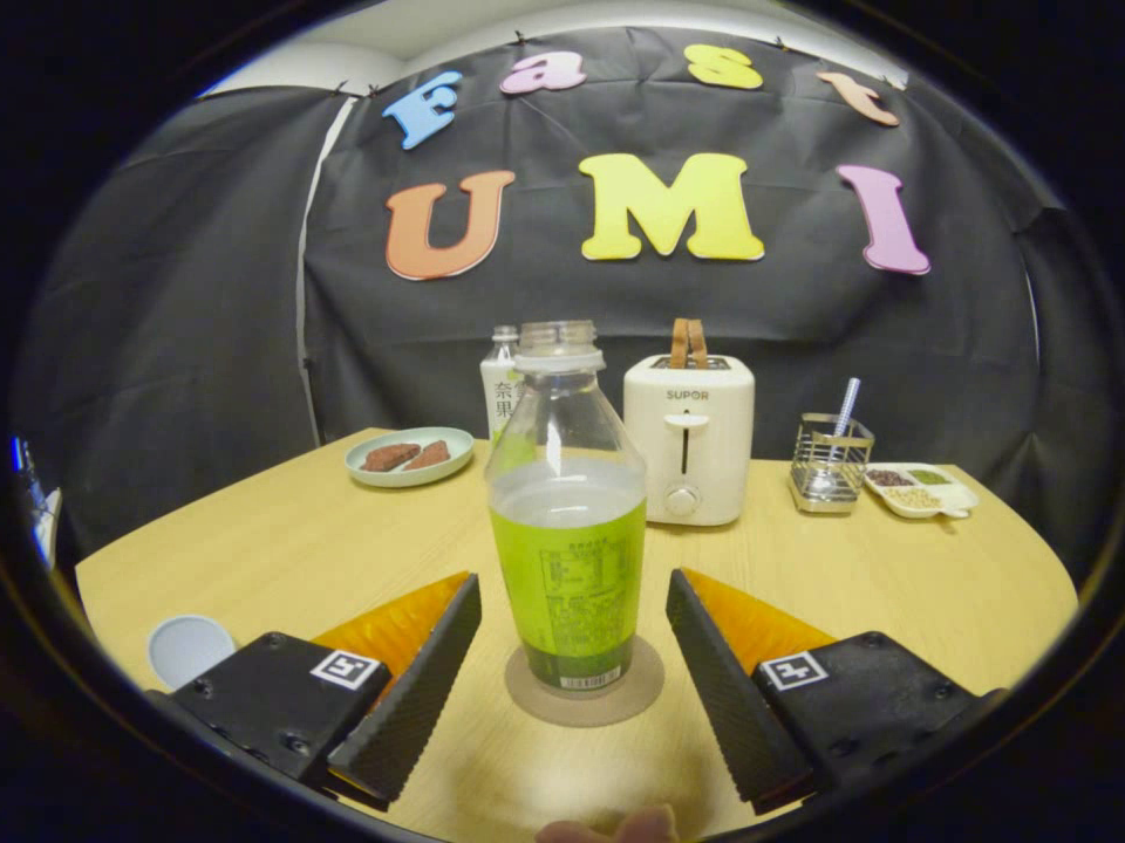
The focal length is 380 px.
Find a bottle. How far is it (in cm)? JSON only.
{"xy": [566, 487], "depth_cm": 13.2}
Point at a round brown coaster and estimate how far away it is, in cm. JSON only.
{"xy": [624, 704], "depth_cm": 16.3}
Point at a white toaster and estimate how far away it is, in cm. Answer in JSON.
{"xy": [687, 405], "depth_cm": 34.3}
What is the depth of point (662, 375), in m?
0.354
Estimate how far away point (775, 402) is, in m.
0.587
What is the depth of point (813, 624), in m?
0.212
